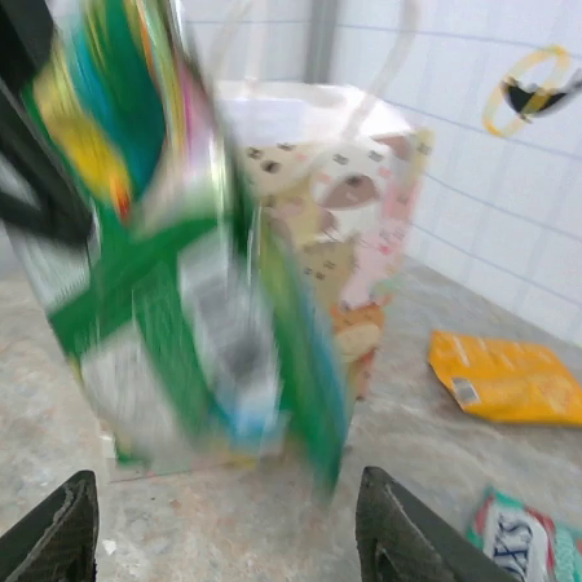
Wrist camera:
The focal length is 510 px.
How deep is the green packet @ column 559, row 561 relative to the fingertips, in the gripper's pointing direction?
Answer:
around 14.8 centimetres
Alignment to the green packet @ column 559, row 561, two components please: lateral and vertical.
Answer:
right: 21.2 centimetres and down: 20.8 centimetres
